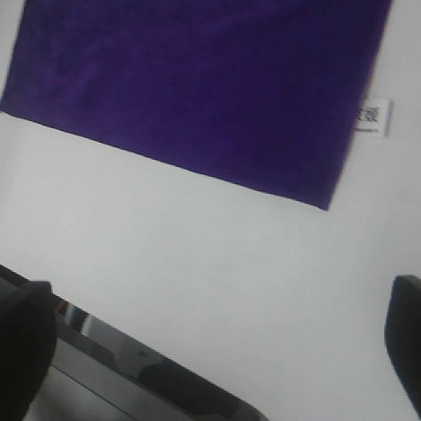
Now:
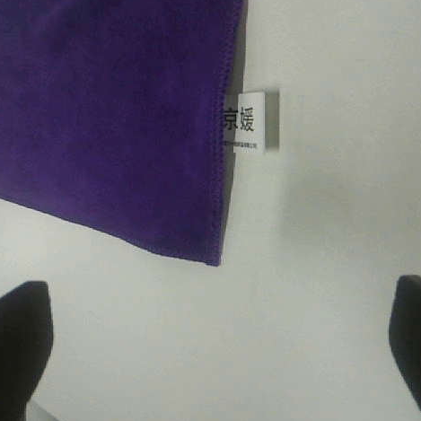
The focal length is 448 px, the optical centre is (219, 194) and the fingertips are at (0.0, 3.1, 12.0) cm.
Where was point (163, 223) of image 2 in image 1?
[290, 176]
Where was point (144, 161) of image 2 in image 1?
[283, 134]
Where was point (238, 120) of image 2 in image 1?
[362, 115]
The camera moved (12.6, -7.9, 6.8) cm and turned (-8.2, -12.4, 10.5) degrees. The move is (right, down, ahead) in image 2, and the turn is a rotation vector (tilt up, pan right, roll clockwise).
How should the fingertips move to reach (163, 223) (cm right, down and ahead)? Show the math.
Match in image 1: (290, 176)
Lens distortion: small
Without the rotation = (290, 176) rotated by (8.2, 12.4, -10.5) degrees = (385, 85)
Disparity in x = 385 - 163 = 222 px
Pixels from centre = 385 - 219 = 166 px
Depth = (focal length · move right - pixels from centre · move ahead) / disparity = (448 · 12.6 - 166 · 6.8) / 222 = (5644.8 - 1128.8) / 222 = 4516 / 222 = 20.3 cm
Right of the camera = (x - centre x) · depth / focal length = (163 - 219) · 20.3 / 448 = -2.5 cm
Down from the camera = (y - centre y) · depth / focal length = (223 - 194) · 20.3 / 448 = 1.3 cm
Offset = (right, down, depth) - fingertips = (-2.5, 1.3, 20.3) - (0.0, 3.1, 12.0) = (-2.5, -1.8, 8.3) cm
Would closing now pinch that exact spot? no
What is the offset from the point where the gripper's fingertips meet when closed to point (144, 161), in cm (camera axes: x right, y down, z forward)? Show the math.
Match in image 1: (283, 134)
Lens distortion: small
Without the rotation = (283, 134) rotated by (8.2, 12.4, -10.5) degrees = (371, 41)
Disparity in x = 371 - 144 = 227 px
Pixels from centre = 371 - 219 = 152 px
Depth = (focal length · move right - pixels from centre · move ahead) / disparity = (448 · 12.6 - 152 · 6.8) / 227 = (5644.8 - 1033.6) / 227 = 4611.2 / 227 = 20.3 cm
Right of the camera = (x - centre x) · depth / focal length = (144 - 219) · 20.3 / 448 = -3.4 cm
Down from the camera = (y - centre y) · depth / focal length = (161 - 194) · 20.3 / 448 = -1.5 cm
Offset = (right, down, depth) - fingertips = (-3.4, -1.5, 20.3) - (0.0, 3.1, 12.0) = (-3.4, -4.6, 8.3) cm
Would closing now pinch that exact spot? no
